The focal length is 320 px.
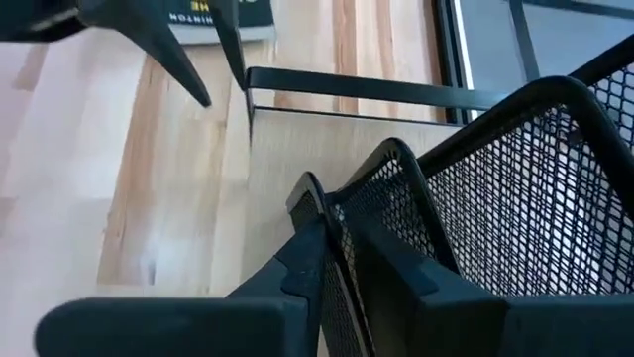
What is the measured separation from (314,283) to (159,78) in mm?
330

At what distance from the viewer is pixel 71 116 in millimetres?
304

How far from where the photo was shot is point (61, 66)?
31.8cm

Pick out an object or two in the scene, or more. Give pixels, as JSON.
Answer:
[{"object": "black wire rack", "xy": [475, 188]}]

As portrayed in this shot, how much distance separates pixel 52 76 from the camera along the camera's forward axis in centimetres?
31.3

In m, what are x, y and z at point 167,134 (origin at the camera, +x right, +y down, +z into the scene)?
(-0.143, -0.042, 0.312)

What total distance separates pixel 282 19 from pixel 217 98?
12.6cm

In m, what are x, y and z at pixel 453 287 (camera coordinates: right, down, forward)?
(0.027, 0.021, 0.062)

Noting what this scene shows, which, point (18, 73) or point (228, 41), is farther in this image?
point (18, 73)

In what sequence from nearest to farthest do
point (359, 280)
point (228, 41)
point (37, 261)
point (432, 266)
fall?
1. point (432, 266)
2. point (359, 280)
3. point (228, 41)
4. point (37, 261)

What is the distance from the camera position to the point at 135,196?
29.1 centimetres

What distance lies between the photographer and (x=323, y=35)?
1.218 feet

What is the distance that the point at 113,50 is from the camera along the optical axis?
0.331 m

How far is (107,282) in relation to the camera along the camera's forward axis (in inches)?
10.53

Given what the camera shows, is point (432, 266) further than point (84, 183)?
No

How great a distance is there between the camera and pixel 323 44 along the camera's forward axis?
1.206ft

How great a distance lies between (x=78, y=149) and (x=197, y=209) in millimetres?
125

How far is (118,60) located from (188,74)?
19.1cm
